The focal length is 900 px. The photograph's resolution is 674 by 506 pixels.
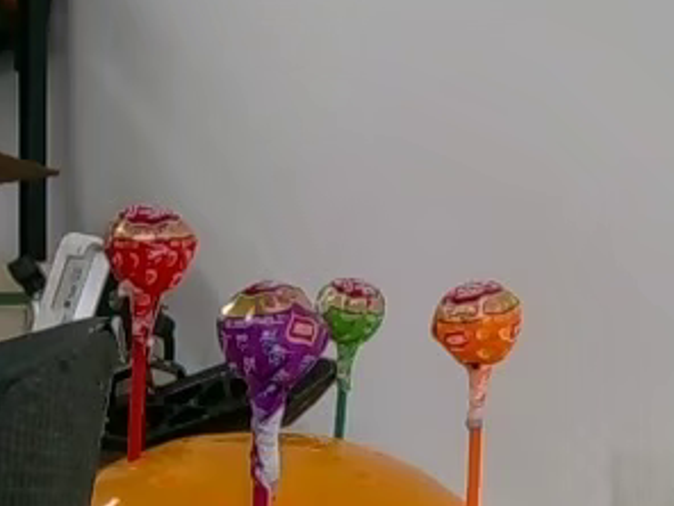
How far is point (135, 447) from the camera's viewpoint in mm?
279

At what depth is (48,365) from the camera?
0.268 feet

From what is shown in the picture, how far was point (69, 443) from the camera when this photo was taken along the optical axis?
8.6 centimetres

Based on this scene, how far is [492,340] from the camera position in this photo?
0.894 feet
